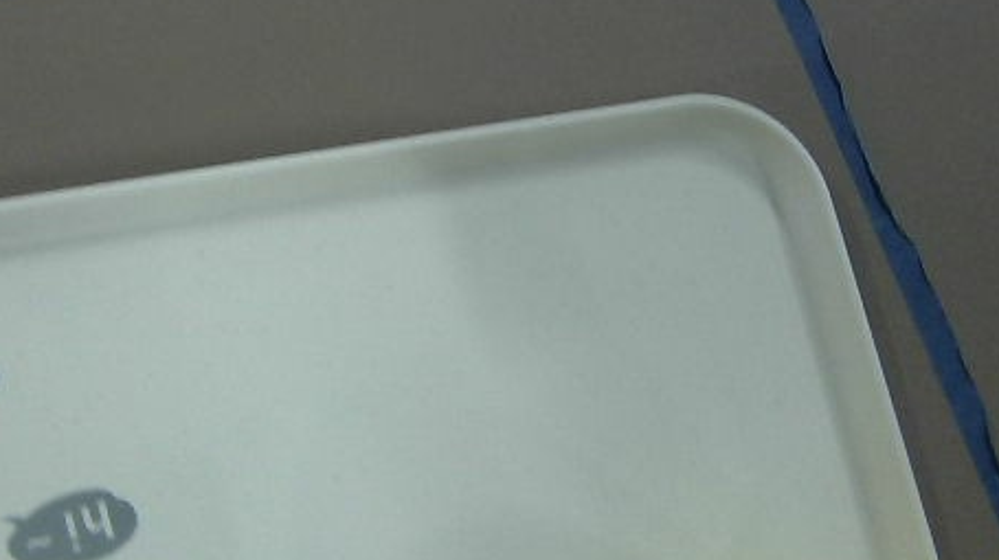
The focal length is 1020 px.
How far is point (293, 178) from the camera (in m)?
0.263
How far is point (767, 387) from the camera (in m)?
0.272
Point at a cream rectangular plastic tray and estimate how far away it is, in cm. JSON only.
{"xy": [530, 385], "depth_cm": 26.3}
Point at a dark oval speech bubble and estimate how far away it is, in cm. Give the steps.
Pixel: (82, 528)
Edge pixels: (10, 545), (136, 513)
Span in pixels = sqrt((136 - 10)^2 + (545 - 513)^2) = 130 px
True span: about 2.9 cm
Distance from the camera = focal length * true span / span in pixels = 1020 * 2.9 / 130 = 22.8 cm
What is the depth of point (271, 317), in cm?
25.8
